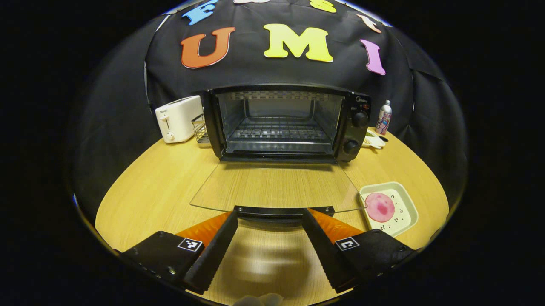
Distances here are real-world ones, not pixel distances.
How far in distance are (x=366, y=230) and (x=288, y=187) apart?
17.1 cm

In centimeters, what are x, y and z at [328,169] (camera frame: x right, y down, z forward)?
(12.8, 3.3, 28.3)

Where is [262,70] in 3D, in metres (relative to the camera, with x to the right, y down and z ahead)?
(-0.039, -0.420, 0.476)

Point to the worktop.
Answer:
(149, 187)

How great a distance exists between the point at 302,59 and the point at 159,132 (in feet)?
2.912

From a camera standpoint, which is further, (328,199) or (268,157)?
(268,157)

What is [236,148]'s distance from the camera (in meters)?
0.298

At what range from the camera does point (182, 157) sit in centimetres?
32.9

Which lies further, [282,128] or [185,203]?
[282,128]

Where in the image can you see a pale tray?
(404,204)

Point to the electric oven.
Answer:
(285, 123)

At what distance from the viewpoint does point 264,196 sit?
0.226 metres

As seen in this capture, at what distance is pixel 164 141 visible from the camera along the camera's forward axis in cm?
41.1

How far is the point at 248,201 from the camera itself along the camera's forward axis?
21.6 cm

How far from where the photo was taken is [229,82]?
499 mm

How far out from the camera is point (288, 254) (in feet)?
0.447

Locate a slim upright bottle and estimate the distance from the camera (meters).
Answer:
[384,117], 0.400 meters

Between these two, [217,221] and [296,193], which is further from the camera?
[296,193]

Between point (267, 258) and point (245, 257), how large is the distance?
0.096 ft

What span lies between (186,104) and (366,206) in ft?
1.890

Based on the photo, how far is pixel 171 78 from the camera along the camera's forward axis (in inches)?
17.34
